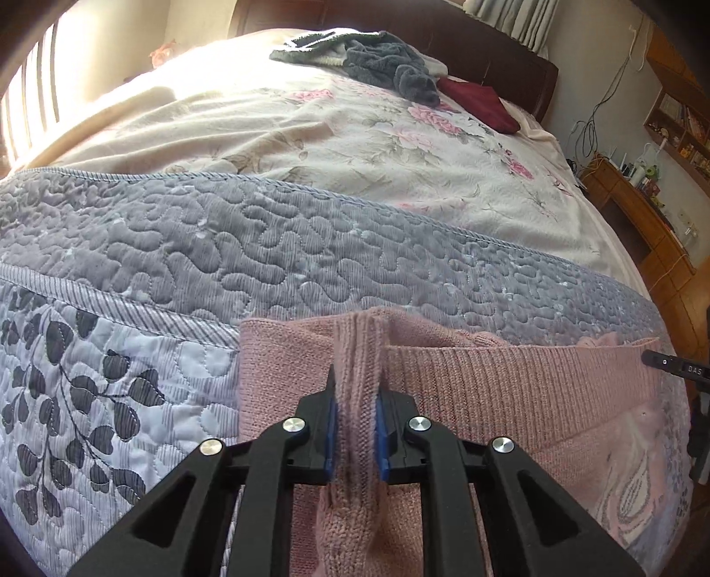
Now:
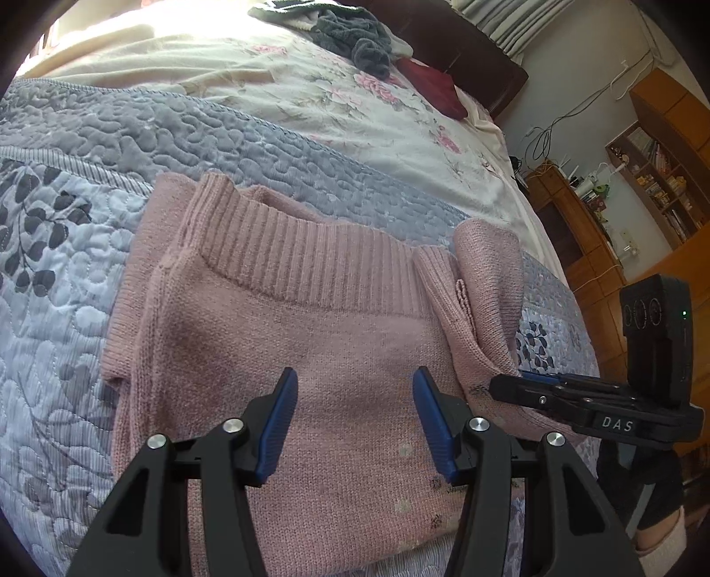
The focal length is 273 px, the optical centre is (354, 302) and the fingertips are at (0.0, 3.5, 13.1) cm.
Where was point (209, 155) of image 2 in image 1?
[297, 263]
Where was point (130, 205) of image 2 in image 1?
[211, 366]
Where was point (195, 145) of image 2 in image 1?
[274, 250]
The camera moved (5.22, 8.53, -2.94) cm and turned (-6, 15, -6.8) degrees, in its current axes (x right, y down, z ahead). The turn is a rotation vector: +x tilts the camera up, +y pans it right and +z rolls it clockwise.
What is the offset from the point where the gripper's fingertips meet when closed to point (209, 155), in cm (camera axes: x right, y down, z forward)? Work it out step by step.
In image 1: (297, 263)
Lens distortion: too large to triangulate
Estimated depth ≈ 20.8 cm
Right of the camera ≈ -14.0 cm
Down from the camera ≈ -14.2 cm
Offset = (right, down, depth) − fingertips = (-14.0, -14.2, 20.8) − (0.0, 3.5, 13.1) = (-14.0, -17.7, 7.7) cm
Between the fingers? no
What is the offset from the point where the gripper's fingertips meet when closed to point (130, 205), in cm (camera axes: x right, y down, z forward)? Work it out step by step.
In image 1: (211, 366)
Lens distortion: too large to triangulate
Estimated depth ≈ 14.4 cm
Right of the camera ≈ -17.0 cm
Down from the camera ≈ -7.3 cm
Offset = (right, down, depth) − fingertips = (-17.0, -7.3, 14.4) − (0.0, 3.5, 13.1) = (-17.0, -10.8, 1.3) cm
Between the fingers? no
